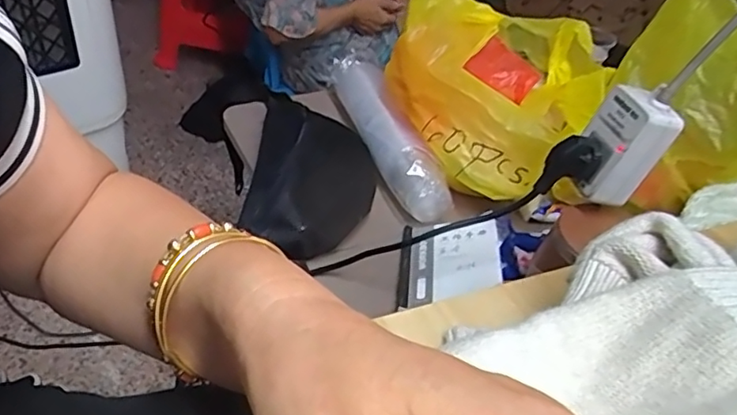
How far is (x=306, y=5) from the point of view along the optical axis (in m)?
1.150

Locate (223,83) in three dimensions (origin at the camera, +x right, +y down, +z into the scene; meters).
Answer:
(-0.446, -0.377, 1.773)

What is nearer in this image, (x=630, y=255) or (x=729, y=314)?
(x=729, y=314)

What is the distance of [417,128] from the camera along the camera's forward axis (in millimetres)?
709

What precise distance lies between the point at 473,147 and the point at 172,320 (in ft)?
1.701

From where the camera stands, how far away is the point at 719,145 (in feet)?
1.875

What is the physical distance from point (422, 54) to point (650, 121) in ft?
0.888

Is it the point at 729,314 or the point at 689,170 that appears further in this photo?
the point at 689,170

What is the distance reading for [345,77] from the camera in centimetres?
85.2

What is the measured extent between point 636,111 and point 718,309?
0.837 ft

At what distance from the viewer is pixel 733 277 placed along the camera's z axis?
0.300 metres

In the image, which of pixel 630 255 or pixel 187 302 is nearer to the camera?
pixel 187 302

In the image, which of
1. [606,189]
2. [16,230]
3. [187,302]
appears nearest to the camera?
[187,302]

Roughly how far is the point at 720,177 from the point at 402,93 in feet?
1.075

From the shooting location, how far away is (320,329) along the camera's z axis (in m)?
0.153

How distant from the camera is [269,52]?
1.375 metres

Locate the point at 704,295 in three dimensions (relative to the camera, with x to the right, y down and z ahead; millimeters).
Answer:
(149, 40, 285)

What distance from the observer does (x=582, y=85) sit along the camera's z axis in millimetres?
678

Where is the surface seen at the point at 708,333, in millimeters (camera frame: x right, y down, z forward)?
(143, 54, 268)

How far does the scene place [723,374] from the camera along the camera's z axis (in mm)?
253

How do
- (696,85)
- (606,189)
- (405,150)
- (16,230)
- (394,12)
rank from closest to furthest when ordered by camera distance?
(16,230)
(606,189)
(696,85)
(405,150)
(394,12)

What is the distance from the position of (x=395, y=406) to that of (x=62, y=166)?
8.58 inches

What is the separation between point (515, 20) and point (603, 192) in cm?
38.9
